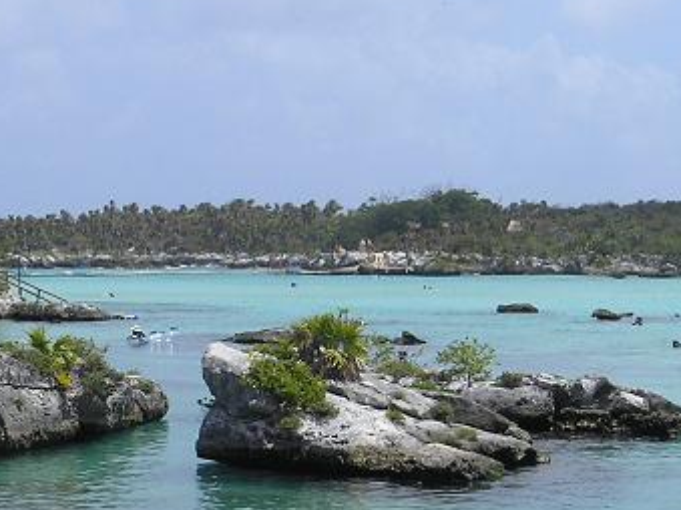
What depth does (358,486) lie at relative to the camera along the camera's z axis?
25.6 m

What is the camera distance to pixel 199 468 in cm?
2759

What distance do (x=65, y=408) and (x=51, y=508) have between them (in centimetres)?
749

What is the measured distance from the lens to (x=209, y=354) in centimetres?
2846

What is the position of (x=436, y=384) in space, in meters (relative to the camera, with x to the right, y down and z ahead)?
(2.16, 2.93, 34.11)

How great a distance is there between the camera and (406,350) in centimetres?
5605

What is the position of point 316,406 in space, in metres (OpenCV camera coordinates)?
(-0.44, 2.75, 27.22)

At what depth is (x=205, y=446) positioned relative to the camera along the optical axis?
28158 millimetres

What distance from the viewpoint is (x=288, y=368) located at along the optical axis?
1086 inches

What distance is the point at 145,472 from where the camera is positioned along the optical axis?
27.3 m

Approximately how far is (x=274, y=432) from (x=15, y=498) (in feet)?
17.2

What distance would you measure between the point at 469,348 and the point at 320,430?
975 centimetres

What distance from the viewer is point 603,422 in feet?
109

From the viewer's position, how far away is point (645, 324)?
8144 cm

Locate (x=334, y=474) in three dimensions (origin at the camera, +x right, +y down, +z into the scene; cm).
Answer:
(-11, 389, 2656)
